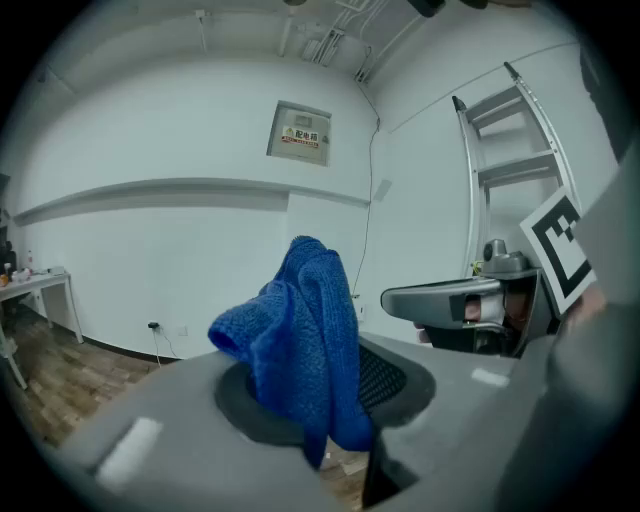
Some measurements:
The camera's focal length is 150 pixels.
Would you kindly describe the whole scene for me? The view is through a wide, round lens into a room with white walls and a wood-look floor. A crumpled blue cloth is in the foreground, with a ladder and a black-and-white square marker to the right. A white table stands at the far left, and a panel with a sign is set into the back wall.
Check the photo: how much farther is the spot at pixel 242,244 than the spot at pixel 394,377, in cm? approx. 98.8 cm
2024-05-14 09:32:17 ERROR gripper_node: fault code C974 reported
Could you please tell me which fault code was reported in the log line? Fault code C974.
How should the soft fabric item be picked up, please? Pinch a raised fold gently between the gripper's fingers and lift it slowly.
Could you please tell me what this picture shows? It is a fisheye view of a white-walled room, with a blue cloth in front of the camera and a metal ladder leaning on the right.
